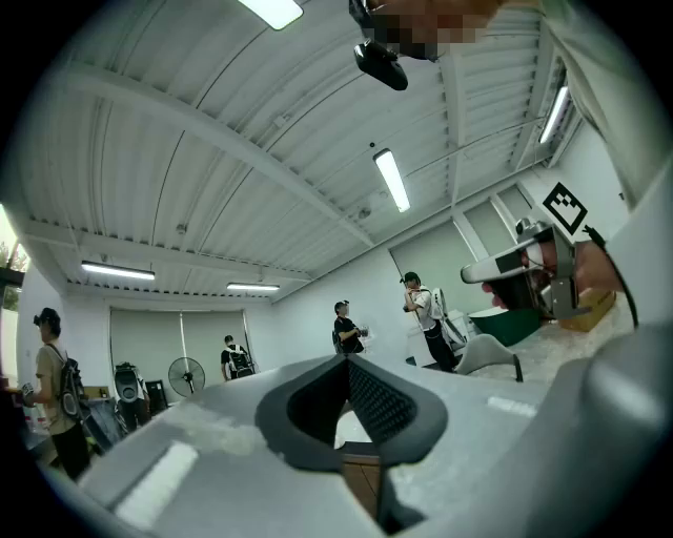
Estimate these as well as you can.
Question: Find the depth of point <232, 262>. (in feet) Digits only.
Answer: 7.8

Question: Answer this for the image: point <260, 145> closer to the camera than point <310, 295>?
Answer: Yes

Question: Say the depth of point <276, 162>. (in feet) Digits only.
Answer: 4.0

Question: What's the z-distance of point <240, 331> from the camera in feet? Digits only.
Answer: 12.5

Question: Does point <274, 337> lie beyond 33 ft of the camera?
Answer: No

Question: From this vantage point, how far off is point <412, 161> in feet? Digits only.
Answer: 5.4

Question: Report the point-to-point distance between point <310, 295> and point <412, 161>. (in feet) Digits only.
Answer: 12.0

